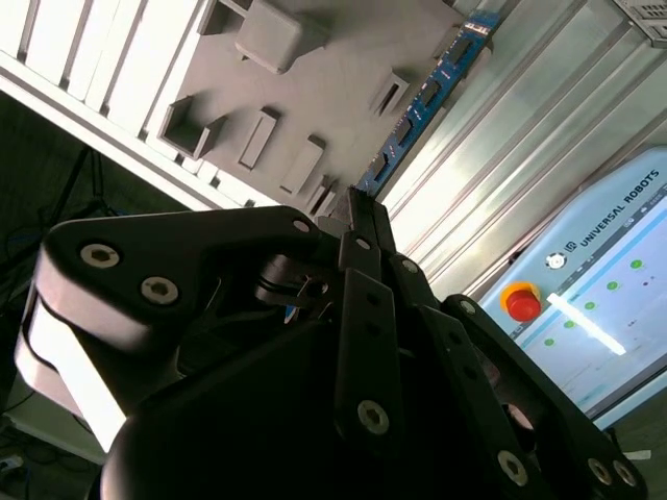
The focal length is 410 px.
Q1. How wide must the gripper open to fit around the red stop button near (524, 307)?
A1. Around 2.9 centimetres.

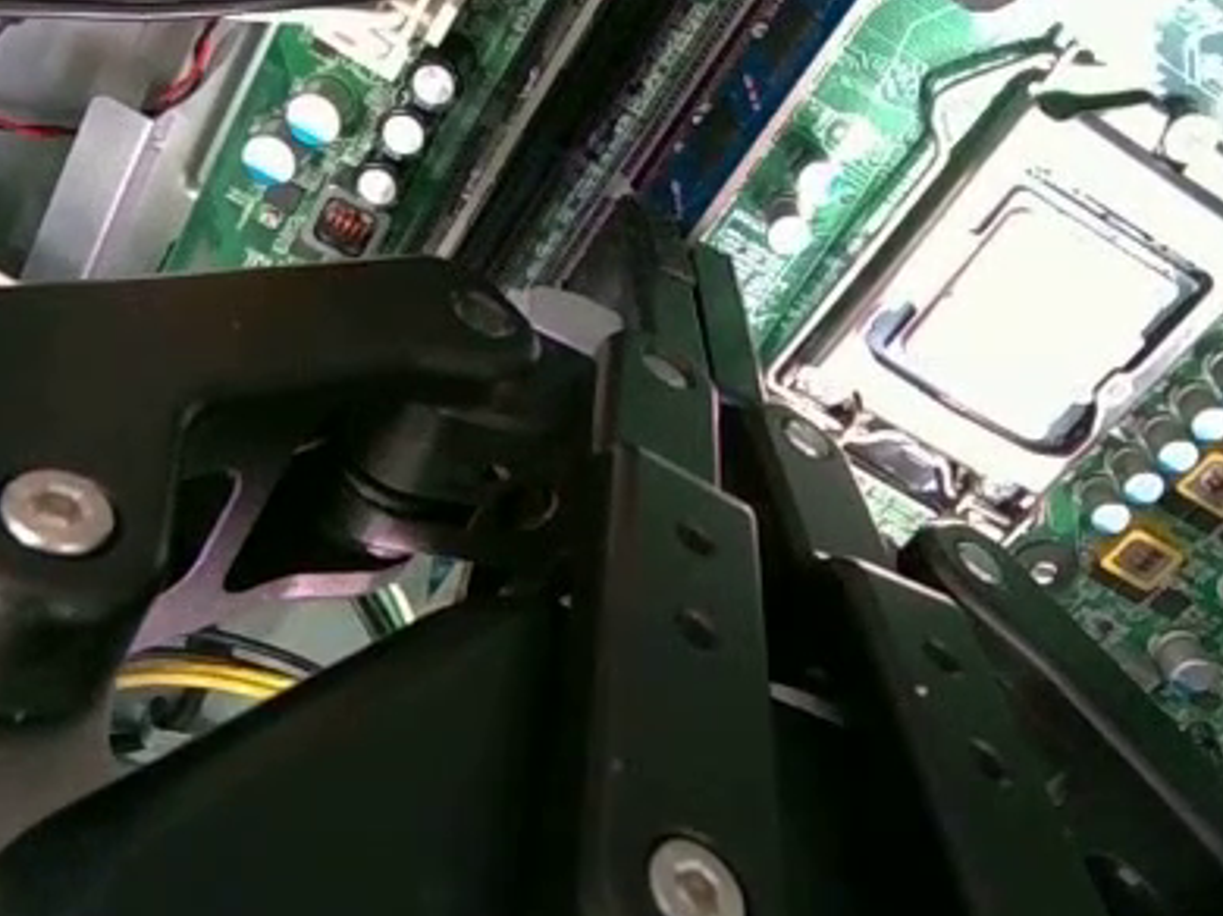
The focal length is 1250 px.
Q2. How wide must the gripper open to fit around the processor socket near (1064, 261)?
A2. Around 6.1 centimetres.

